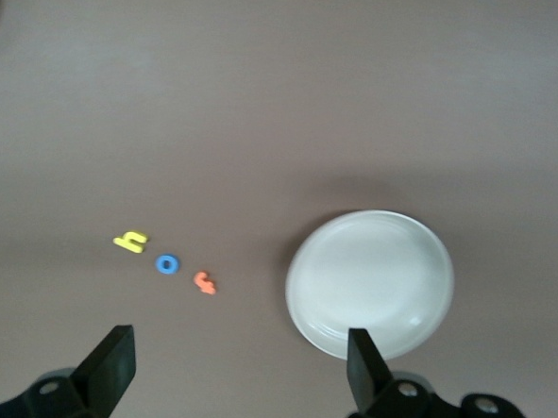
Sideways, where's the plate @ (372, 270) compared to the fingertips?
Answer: right: 0.143 meters
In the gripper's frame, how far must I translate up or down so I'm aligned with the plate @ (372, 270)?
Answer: down: 0.057 meters
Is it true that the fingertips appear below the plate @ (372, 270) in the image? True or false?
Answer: true
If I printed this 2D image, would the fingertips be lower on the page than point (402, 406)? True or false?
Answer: false
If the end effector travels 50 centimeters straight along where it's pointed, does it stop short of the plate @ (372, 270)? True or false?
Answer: false
